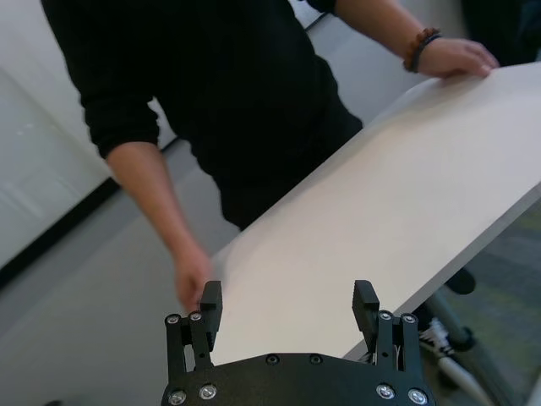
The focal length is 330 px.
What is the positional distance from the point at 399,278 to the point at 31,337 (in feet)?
4.69

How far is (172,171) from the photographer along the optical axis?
126.4 centimetres

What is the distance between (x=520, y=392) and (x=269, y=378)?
3.552 ft

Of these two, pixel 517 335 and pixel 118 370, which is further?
pixel 118 370

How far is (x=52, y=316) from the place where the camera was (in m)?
1.24

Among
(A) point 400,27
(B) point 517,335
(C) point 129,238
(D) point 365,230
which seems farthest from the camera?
(C) point 129,238

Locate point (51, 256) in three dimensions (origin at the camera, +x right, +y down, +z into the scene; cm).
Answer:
(-78.1, 18.3, 119.6)

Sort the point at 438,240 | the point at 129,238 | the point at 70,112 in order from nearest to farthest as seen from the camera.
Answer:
the point at 438,240, the point at 70,112, the point at 129,238

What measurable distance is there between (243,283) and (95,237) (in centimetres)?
93.5

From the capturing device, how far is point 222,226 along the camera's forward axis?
1368 mm

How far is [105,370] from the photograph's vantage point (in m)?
1.35

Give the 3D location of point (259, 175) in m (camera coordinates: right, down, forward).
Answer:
(-0.015, -0.067, 0.719)

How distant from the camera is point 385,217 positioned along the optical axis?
40.8 cm

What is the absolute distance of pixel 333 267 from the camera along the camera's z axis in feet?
1.31

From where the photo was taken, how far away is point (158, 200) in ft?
1.88

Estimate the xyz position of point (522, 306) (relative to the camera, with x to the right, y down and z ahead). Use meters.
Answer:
(0.777, 0.304, 0.997)

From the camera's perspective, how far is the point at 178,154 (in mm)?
1256

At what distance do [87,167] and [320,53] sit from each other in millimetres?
994

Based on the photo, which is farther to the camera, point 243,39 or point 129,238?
point 129,238

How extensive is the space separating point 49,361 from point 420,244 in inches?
58.43

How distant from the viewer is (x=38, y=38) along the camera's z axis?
1065mm

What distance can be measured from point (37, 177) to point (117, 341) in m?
0.71

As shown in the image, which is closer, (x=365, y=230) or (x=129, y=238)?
(x=365, y=230)
